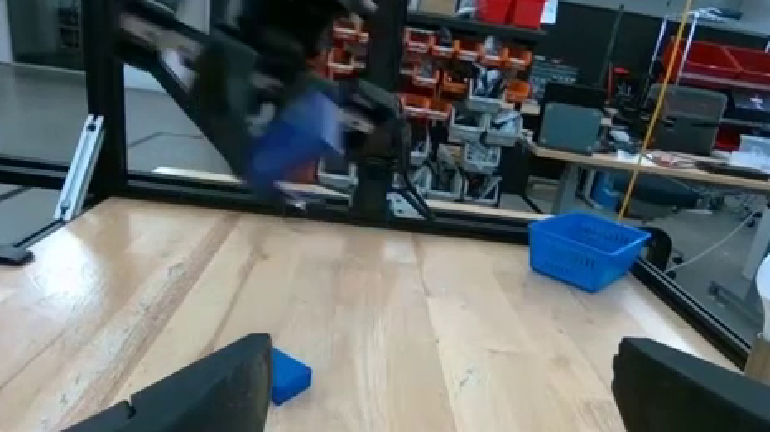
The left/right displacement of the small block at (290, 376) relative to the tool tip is 0.081 m to the left.
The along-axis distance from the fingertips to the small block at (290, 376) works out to 0.234 m.
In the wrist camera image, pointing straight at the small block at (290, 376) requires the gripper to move down.
